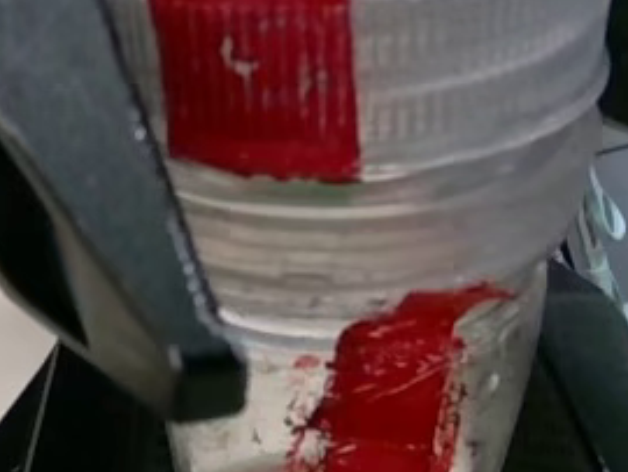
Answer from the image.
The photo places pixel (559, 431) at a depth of 2.5 inches.
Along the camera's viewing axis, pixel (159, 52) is 2.1 inches out.
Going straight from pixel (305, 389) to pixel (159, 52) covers 0.9 inches.
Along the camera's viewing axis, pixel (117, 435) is 2.4 inches out.
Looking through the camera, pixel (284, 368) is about 2.4 inches away.
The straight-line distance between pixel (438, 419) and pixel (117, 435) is 0.8 inches.
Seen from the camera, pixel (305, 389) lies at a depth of 2.4 inches.
